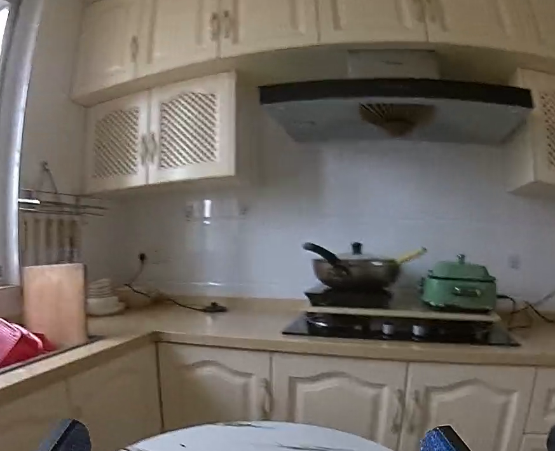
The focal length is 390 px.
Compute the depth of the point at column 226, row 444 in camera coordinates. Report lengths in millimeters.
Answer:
602 mm
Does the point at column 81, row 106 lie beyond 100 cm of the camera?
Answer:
Yes
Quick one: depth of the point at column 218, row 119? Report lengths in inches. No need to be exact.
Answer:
65 in
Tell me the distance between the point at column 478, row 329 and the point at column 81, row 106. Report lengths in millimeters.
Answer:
1974 mm
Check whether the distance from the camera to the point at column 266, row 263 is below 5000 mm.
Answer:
Yes
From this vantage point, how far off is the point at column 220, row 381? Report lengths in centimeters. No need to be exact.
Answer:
133 cm
